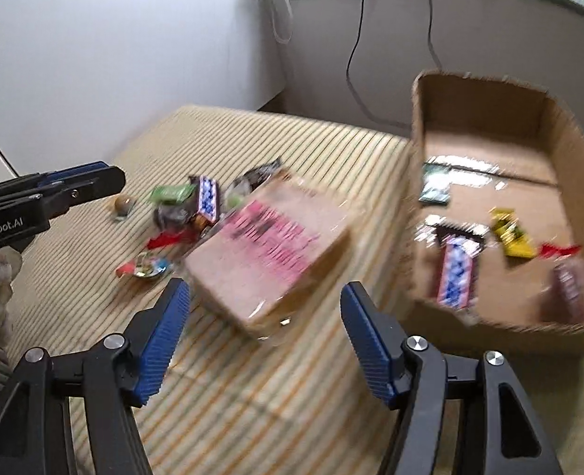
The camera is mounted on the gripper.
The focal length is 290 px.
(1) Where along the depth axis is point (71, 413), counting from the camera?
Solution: Estimated at 14.9 centimetres.
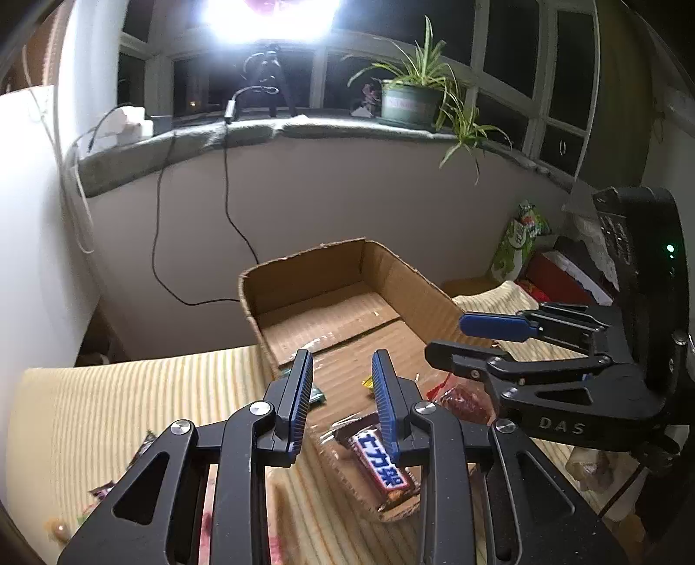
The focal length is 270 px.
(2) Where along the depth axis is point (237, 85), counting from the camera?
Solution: Estimated at 42.1 centimetres.
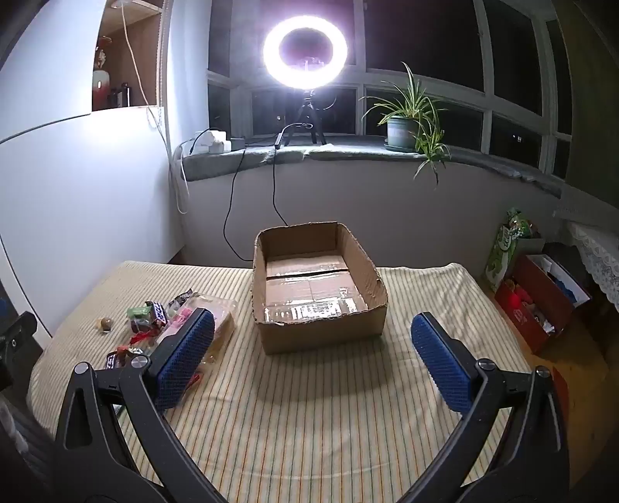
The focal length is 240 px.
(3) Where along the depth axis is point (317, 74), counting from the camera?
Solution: Estimated at 63.3 centimetres.
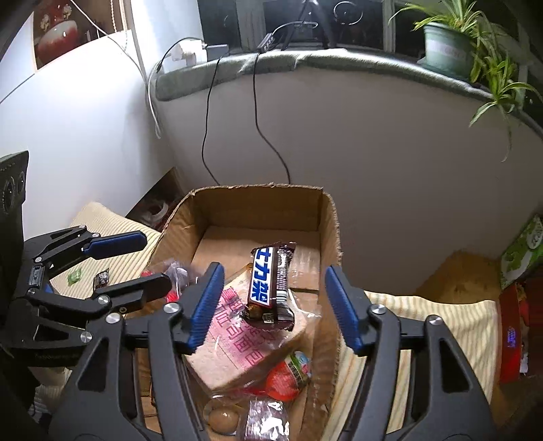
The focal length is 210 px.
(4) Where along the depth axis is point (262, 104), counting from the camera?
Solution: Estimated at 39.6 centimetres.
